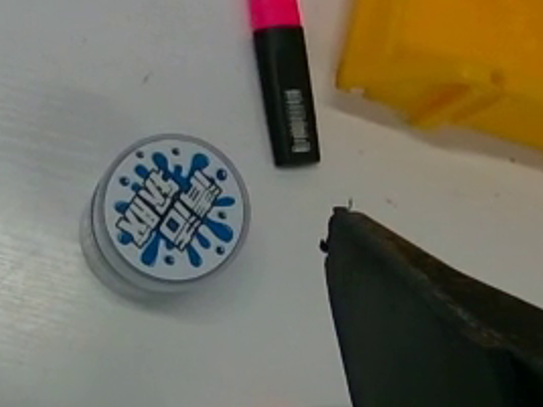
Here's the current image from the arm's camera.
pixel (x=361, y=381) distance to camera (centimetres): 13
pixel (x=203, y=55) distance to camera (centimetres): 42
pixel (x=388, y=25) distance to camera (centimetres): 40
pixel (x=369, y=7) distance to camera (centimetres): 41
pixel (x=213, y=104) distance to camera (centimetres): 41
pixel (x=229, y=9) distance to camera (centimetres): 43
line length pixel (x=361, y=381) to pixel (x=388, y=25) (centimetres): 30
